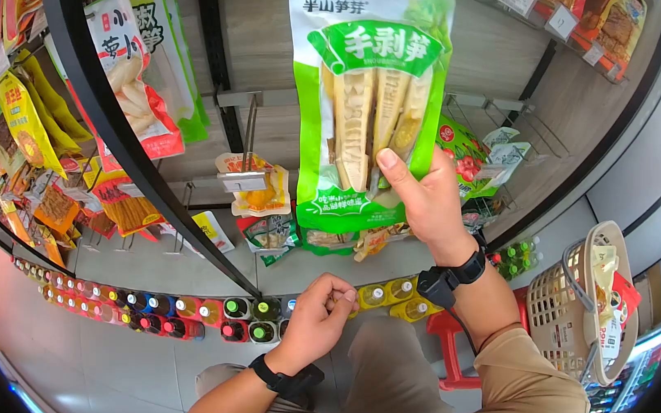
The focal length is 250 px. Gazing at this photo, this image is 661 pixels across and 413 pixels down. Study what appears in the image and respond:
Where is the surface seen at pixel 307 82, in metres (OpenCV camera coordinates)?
(-0.019, -0.099, 0.185)

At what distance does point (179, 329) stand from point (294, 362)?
547mm

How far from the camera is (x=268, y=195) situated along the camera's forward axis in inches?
18.35

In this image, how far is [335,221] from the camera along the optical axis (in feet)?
0.962

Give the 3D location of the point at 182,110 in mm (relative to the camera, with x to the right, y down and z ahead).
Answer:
(-193, -118, 267)

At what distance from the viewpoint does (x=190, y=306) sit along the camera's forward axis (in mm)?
662

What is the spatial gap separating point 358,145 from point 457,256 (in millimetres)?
181

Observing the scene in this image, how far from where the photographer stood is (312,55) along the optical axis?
16.7 centimetres

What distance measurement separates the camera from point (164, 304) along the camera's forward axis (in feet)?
2.104

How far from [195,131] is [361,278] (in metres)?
0.735

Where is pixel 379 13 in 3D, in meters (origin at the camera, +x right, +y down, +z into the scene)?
(0.038, -0.143, 0.145)

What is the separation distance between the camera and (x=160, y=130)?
0.816ft

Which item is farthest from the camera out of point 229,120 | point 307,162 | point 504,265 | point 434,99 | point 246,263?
point 504,265

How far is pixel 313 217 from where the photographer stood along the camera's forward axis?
0.939 ft

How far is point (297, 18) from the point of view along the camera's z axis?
144 mm

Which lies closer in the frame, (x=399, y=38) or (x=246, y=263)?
(x=399, y=38)

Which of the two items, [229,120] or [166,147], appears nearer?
[166,147]

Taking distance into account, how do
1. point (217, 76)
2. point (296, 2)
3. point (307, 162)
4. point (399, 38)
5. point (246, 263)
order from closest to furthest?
point (296, 2), point (399, 38), point (307, 162), point (217, 76), point (246, 263)

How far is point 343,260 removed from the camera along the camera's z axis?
0.847 metres

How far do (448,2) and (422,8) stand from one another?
3.1 cm

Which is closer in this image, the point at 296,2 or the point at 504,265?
the point at 296,2

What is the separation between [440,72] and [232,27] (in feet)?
1.274

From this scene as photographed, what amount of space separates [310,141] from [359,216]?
10.7 cm
